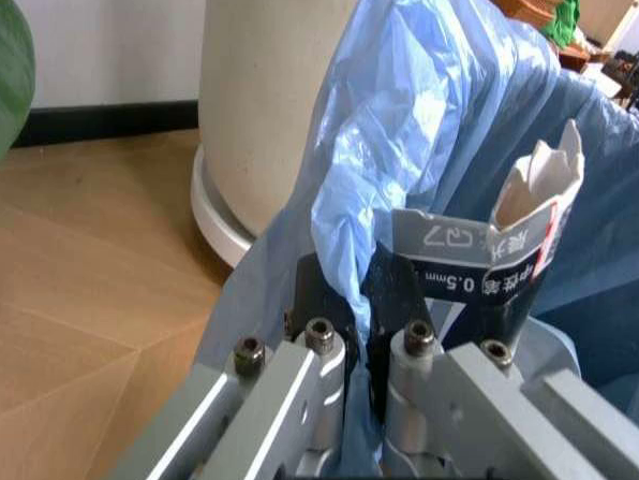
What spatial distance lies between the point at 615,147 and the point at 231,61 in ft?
1.397

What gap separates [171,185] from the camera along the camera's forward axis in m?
0.772

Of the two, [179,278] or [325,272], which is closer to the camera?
[325,272]

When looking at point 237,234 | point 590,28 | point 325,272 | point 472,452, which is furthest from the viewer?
point 590,28

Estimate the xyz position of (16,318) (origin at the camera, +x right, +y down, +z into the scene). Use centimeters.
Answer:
(-44.4, 8.6, 50.2)

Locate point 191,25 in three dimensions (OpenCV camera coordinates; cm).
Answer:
(-29.2, -36.7, 79.0)

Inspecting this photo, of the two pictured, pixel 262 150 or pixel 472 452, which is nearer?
pixel 472 452

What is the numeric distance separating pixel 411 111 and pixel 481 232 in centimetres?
3.9

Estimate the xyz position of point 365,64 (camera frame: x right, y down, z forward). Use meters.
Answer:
(0.016, -0.047, 0.124)

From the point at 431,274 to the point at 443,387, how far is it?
0.038 m

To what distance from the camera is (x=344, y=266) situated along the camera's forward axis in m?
0.100

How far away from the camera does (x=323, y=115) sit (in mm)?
130

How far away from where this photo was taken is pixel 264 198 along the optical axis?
1.741 ft

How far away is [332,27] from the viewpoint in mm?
400

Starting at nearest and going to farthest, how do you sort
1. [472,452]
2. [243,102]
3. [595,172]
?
[472,452] < [595,172] < [243,102]

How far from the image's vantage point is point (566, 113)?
180mm

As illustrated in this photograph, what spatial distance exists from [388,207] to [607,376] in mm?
198

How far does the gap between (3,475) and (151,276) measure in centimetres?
28.1

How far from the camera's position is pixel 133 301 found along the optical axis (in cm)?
58.2

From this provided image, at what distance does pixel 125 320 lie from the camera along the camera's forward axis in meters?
0.557

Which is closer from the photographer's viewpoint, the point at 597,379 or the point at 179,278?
the point at 597,379

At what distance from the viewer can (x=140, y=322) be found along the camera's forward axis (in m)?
0.564
